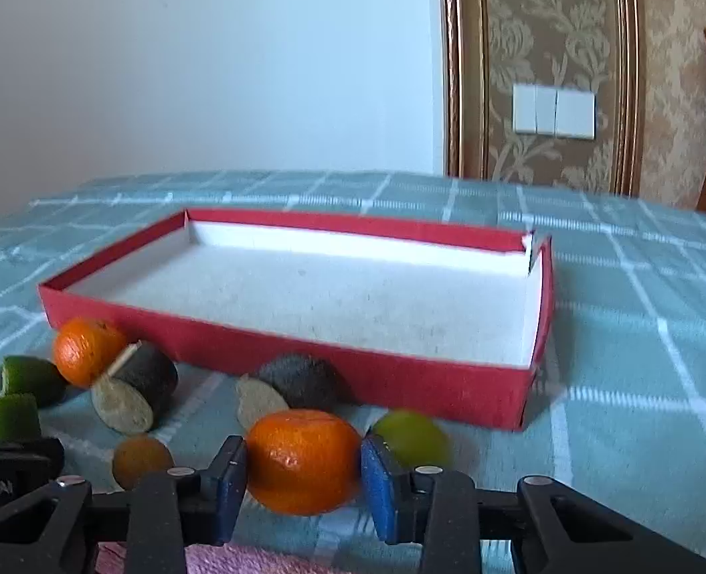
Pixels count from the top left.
[request] Compare the depth of the orange mandarin at pixel [304, 461] and the red tray at pixel [282, 344]; which is closer to the camera?
[reply] the orange mandarin
[request] Where along the depth axis is the spot at [401, 276], counting from the camera? A rough figure will do.
[reply] approx. 371 millimetres
[request] From the camera, how far is the spot at [441, 343]? A rough figure will do.
[reply] approx. 289 millimetres
[request] The spot at [642, 258] — depth? A rough figure will do.
[reply] approx. 417 millimetres
[request] Can you tell if the spot at [183, 350] is closer to the camera than the spot at [648, 180]?
[reply] yes
[request] What is the distance between the red tray at pixel [282, 344] and the orange mandarin at pixel [304, 461], measured point to point? A rough figure will do.
[reply] approx. 104 millimetres
[request] Tell me how much more distant the spot at [125, 276] is than the spot at [475, 477]. A rough figure will do.
[reply] approx. 184 millimetres
